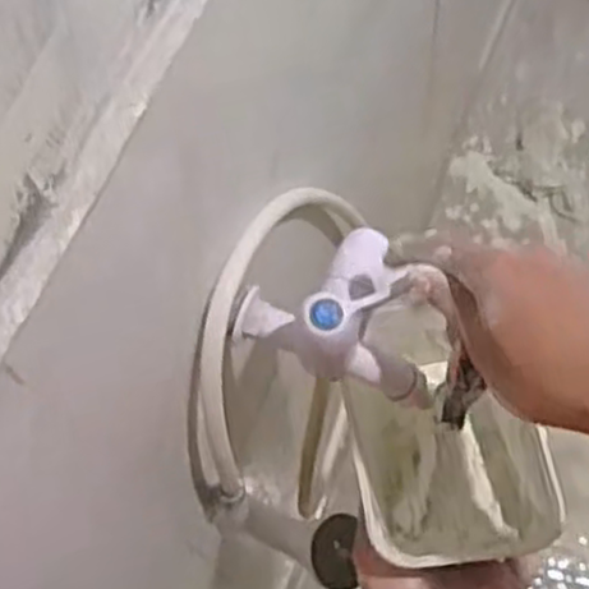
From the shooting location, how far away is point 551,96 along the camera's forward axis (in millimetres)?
1658

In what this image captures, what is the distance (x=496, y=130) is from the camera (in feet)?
5.001

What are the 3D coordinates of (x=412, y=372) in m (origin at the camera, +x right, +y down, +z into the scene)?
(0.073, 0.047, 0.590)

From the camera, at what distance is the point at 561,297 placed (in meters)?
0.447

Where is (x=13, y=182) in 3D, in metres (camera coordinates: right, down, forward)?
(-0.104, -0.042, 0.349)

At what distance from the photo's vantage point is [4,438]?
15.35 inches

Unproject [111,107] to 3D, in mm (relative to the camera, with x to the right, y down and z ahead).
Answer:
(-78, -80, 398)

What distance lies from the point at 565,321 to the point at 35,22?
268 millimetres

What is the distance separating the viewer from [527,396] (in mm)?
454

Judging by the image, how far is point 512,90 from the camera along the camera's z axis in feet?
5.020

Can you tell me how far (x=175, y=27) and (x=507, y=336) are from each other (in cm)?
21.3

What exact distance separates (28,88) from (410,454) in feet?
1.365

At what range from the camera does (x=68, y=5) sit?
342 millimetres

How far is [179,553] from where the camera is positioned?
72.8 centimetres

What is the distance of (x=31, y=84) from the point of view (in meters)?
0.339
